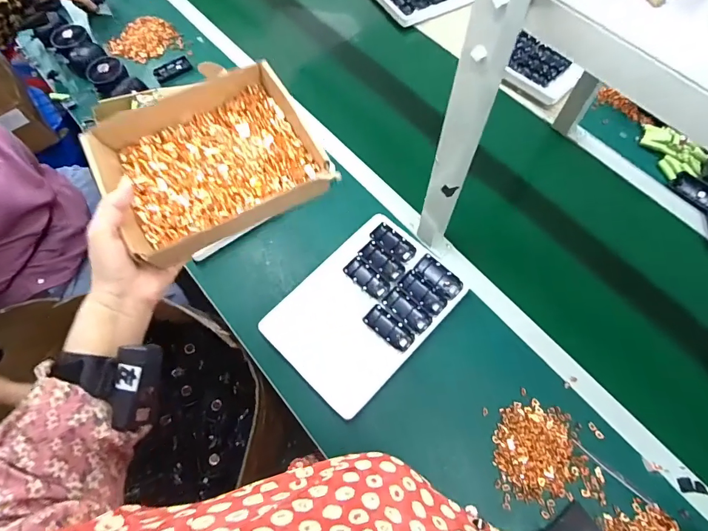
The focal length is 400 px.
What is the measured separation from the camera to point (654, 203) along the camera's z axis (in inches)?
34.23

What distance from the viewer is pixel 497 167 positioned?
3.008 feet

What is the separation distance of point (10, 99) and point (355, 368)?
1.232 meters

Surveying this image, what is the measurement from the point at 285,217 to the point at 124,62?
0.639 m

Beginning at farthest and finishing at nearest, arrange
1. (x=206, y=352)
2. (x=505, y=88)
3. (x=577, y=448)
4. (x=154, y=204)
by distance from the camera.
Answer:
(x=206, y=352)
(x=505, y=88)
(x=577, y=448)
(x=154, y=204)

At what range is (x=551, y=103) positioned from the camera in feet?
3.055

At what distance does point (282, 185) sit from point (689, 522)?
825 millimetres

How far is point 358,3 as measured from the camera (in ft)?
3.683

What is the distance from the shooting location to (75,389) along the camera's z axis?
339mm

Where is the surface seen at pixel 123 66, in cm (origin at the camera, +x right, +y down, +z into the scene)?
(-59.0, -50.9, 101.8)

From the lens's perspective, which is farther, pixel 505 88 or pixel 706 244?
pixel 505 88

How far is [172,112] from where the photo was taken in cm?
46.6

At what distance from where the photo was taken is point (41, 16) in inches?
39.87

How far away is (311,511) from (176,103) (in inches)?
17.55

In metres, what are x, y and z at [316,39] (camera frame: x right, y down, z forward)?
(-0.099, -0.598, 1.051)

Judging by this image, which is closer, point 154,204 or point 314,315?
point 154,204

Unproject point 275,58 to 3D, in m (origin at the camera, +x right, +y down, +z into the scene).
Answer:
(-0.207, -0.546, 1.049)

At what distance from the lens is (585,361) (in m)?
0.922

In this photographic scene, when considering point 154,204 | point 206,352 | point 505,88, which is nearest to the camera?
point 154,204

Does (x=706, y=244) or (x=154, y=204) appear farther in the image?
(x=706, y=244)

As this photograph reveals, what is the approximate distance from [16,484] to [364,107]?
0.944 m

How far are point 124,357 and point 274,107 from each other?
12.40 inches

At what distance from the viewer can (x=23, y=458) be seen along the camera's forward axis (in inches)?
12.21
